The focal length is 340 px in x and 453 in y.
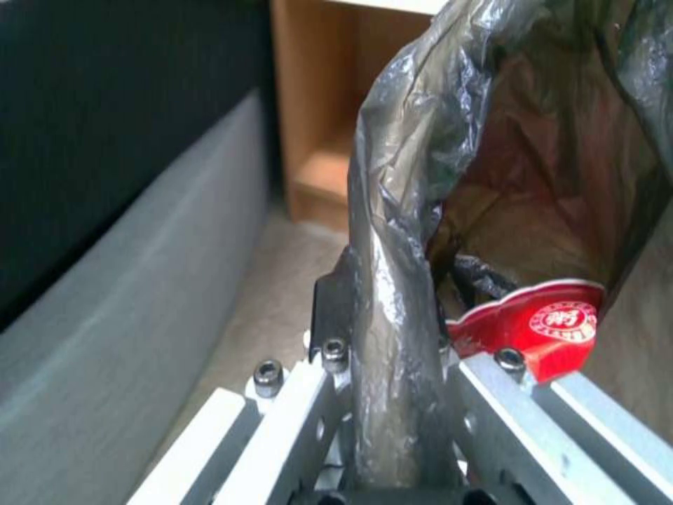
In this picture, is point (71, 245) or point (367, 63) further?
point (367, 63)

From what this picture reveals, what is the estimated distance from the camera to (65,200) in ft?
0.90

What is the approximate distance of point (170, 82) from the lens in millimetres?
335

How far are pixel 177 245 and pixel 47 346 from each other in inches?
5.11

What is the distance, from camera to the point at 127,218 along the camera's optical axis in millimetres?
308

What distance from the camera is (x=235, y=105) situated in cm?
44.5

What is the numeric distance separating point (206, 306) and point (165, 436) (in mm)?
118

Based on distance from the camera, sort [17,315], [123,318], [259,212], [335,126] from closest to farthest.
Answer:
[17,315] → [123,318] → [259,212] → [335,126]

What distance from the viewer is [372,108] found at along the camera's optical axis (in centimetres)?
11.7

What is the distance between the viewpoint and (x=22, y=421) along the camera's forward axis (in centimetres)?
23.4

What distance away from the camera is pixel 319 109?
625mm

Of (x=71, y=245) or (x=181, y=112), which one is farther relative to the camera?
(x=181, y=112)

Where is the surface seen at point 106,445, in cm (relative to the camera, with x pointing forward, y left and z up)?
(31.3, 20.9, -12.9)

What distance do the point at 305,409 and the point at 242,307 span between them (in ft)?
1.43

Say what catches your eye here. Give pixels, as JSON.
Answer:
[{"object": "red cup", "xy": [540, 327]}]

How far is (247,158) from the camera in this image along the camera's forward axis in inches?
18.80

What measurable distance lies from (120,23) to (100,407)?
240 mm

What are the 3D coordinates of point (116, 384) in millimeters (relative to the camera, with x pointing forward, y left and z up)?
(308, 197, -86)
